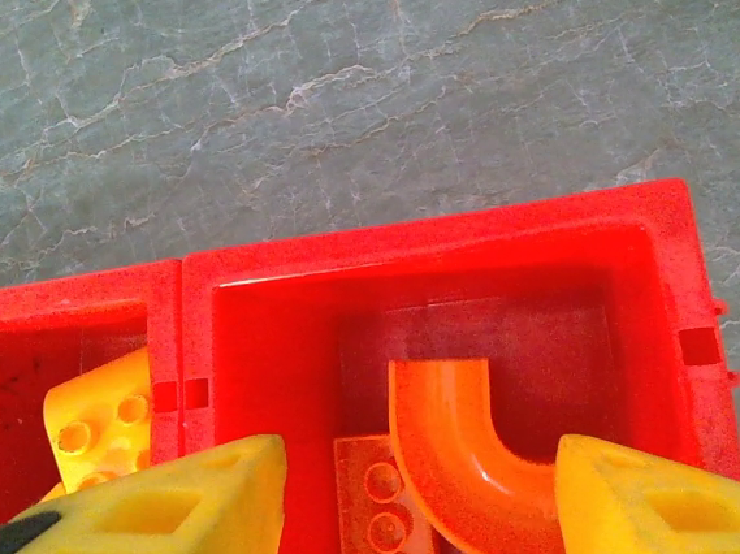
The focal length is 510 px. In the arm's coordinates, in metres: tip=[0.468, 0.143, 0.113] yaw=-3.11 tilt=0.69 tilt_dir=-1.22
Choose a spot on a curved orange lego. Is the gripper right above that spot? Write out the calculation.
Curved orange lego: pixel (488, 500)
Spot straight below the gripper: (477, 424)
Error right in the image ≈ 0.002 m
Error up in the image ≈ -0.022 m
Image right, in the arm's axes = (cos(yaw), sin(yaw)) = (cos(-3.11), sin(-3.11)) = (-1.000, -0.032)
Image up, in the arm's axes = (-sin(yaw), cos(yaw)) = (0.032, -1.000)
Move = error right × image right + error up × image up = 0.002 × (-1.000, -0.032) + (-0.022) × (0.032, -1.000) = (-0.003, 0.022) m
Goal = tip + move = (0.468, 0.143) + (-0.003, 0.022) = (0.465, 0.165) m
Length of the move = √((-0.003)² + 0.022²) = 0.022 m
Lined up (within 0.02 m)? 0.022 ≥ 0.02, so no
